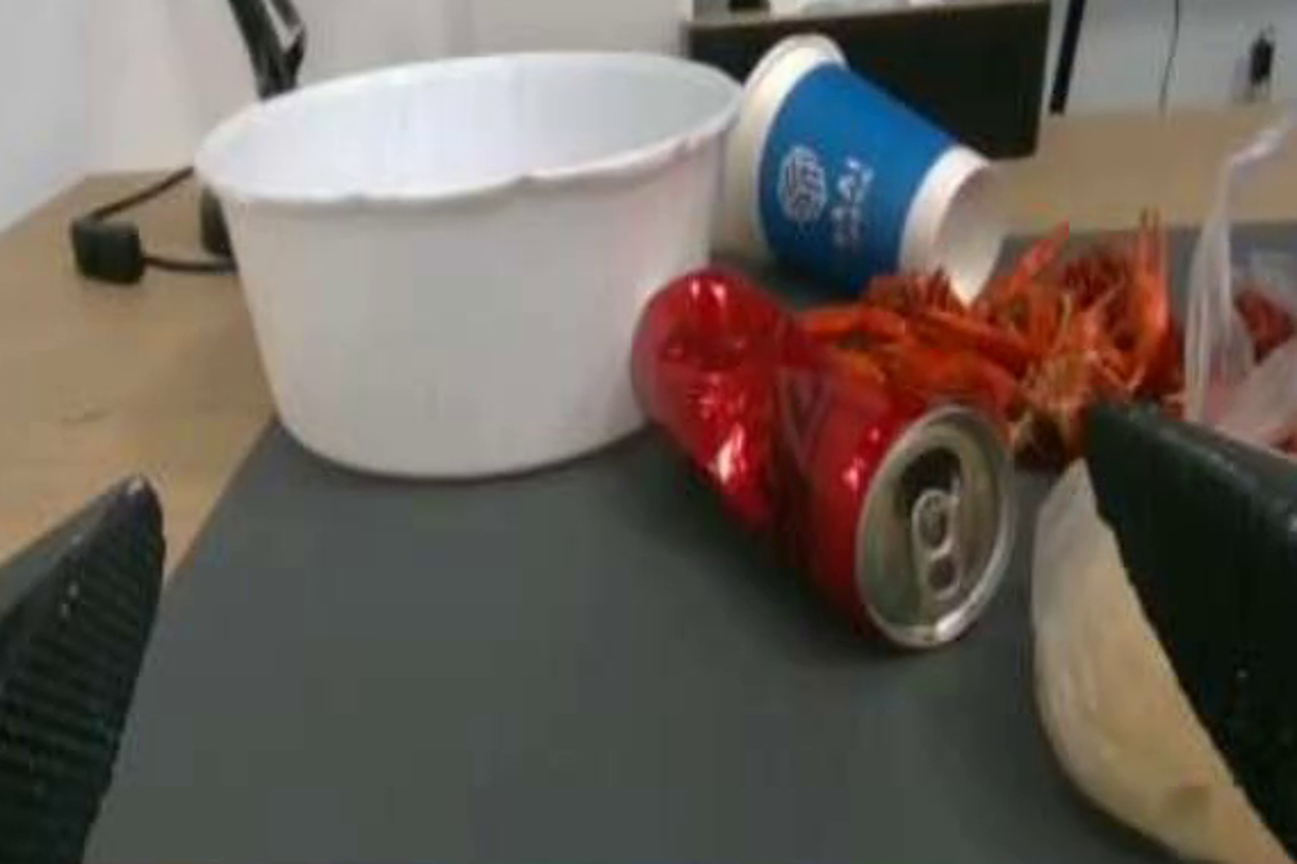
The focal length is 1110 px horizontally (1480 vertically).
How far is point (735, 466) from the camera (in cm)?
34.5
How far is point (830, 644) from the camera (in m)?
0.315
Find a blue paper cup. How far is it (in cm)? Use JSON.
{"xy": [844, 188], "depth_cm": 50.8}
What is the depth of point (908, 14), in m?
0.703
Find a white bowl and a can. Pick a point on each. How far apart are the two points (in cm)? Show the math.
White bowl: at (457, 226), depth ≈ 37.1 cm
Can: at (876, 488), depth ≈ 29.5 cm
Gap across the image ≈ 13.1 cm
Depth gap = 37.1 - 29.5 = 7.6 cm
Straight-line distance = √(gap across the image² + depth gap²) = √(13.1² + 7.6²) = 15.1 cm
